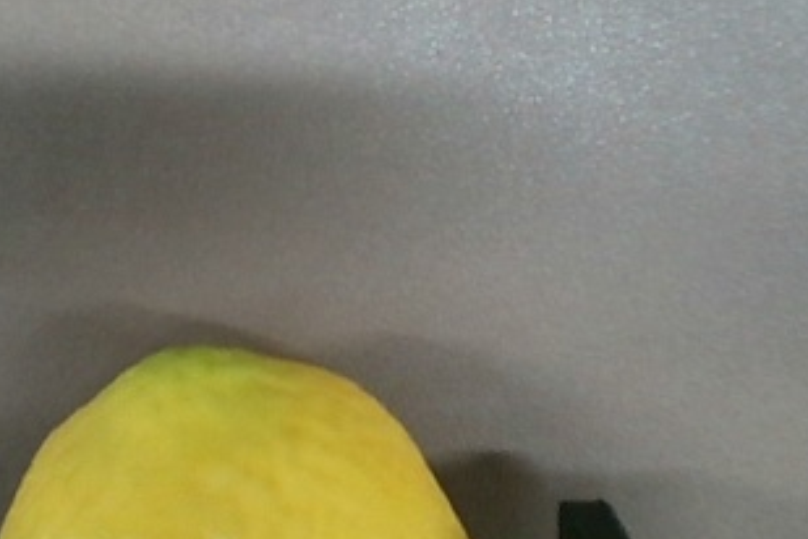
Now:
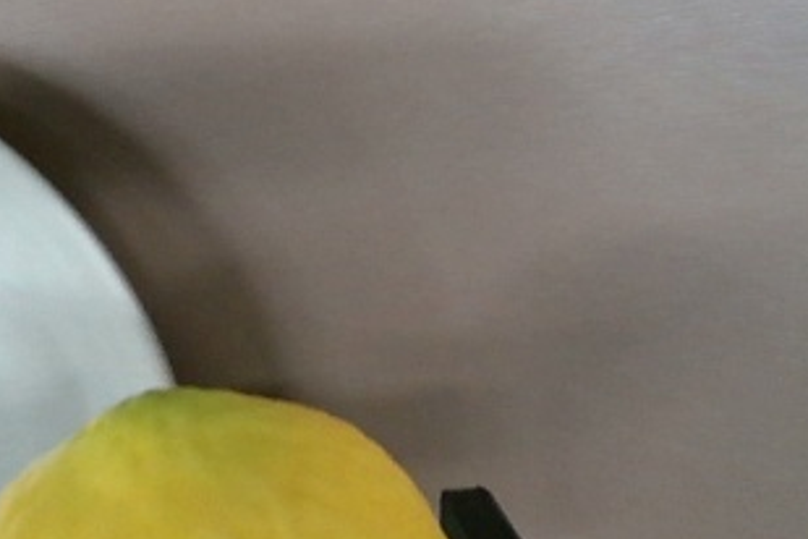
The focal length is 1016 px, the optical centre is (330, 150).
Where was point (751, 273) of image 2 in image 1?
out of view
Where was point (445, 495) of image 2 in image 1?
moved
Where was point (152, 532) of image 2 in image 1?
moved
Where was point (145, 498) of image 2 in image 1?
moved
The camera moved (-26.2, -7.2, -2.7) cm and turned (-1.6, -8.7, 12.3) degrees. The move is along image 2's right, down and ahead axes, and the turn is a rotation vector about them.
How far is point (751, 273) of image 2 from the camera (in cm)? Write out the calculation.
Same point in image 1: out of view, so can't triangulate
Depth ≈ 20.2 cm
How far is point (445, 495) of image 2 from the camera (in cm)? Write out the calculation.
Same point in image 1: it moved, so can't triangulate
Depth ≈ 15.1 cm
